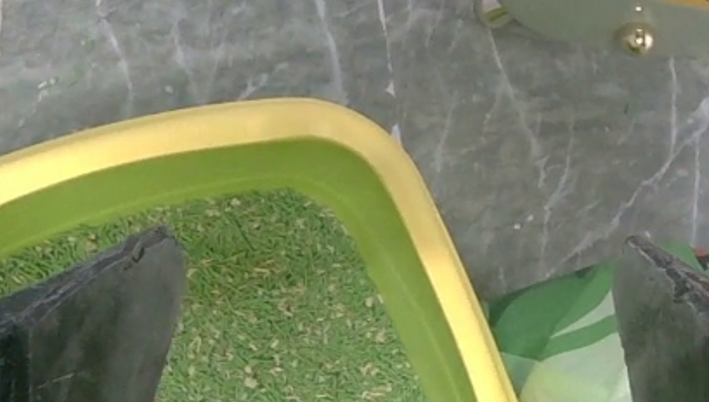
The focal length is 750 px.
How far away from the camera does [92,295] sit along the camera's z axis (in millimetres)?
115

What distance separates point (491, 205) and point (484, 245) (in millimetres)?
26

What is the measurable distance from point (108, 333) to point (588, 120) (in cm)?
42.8

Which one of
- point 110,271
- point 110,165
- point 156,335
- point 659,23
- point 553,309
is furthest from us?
point 659,23

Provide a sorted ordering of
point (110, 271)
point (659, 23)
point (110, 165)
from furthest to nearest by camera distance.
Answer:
point (659, 23), point (110, 165), point (110, 271)

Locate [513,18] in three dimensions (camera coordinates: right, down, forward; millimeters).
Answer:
(100, -114, 454)

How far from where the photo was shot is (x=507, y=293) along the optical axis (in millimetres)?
456

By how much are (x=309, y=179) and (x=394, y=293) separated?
7.9 centimetres

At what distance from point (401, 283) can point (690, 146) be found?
244 millimetres

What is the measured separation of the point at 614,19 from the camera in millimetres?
437

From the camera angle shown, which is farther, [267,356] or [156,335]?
[267,356]

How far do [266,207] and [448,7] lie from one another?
0.603ft

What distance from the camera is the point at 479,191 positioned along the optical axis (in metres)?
0.467

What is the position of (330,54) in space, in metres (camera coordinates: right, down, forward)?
(-0.014, -0.092, 0.467)

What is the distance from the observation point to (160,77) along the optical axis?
0.445 meters

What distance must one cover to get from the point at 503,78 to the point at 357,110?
0.102 metres

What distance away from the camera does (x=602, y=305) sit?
0.349m

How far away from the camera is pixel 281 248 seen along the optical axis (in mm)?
423

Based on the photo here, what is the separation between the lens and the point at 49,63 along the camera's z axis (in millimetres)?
435

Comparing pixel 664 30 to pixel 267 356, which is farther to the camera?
pixel 664 30

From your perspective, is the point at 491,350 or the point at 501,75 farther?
the point at 501,75

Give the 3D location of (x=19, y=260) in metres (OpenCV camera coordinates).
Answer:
(-0.168, 0.029, 0.397)

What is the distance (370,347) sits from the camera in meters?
0.418
